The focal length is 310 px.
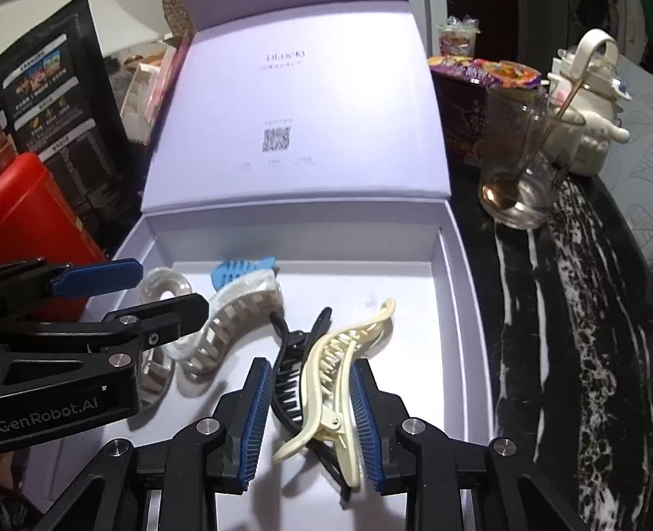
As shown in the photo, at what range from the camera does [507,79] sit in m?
0.231

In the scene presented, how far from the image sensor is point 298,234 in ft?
0.687

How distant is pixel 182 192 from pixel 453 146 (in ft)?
0.866

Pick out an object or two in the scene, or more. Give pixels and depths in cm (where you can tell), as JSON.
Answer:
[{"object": "white jug", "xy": [588, 92]}, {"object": "spoon", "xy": [504, 192], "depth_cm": 23.2}, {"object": "black clip", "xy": [296, 344], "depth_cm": 16.3}, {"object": "cream clip", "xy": [342, 344], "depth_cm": 14.8}, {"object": "dark marble table", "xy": [567, 319], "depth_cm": 17.1}]

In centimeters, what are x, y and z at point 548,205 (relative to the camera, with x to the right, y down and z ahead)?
(19.4, -5.5, 21.6)

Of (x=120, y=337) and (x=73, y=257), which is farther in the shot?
(x=73, y=257)

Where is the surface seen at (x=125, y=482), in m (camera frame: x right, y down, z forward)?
(-0.047, 0.050, 0.048)

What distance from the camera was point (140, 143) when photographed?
0.257 meters

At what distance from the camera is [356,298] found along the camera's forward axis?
201mm

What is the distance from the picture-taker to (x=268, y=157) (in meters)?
0.196

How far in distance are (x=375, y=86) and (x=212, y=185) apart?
13.6 centimetres

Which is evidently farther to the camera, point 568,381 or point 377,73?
point 377,73

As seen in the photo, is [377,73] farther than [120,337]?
Yes

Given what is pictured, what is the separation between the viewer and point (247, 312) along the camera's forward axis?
0.179 meters

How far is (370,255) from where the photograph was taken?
0.216m

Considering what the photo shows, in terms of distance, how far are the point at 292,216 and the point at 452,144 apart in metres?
0.205

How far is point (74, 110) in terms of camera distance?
0.188 meters

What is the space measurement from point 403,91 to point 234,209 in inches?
5.71
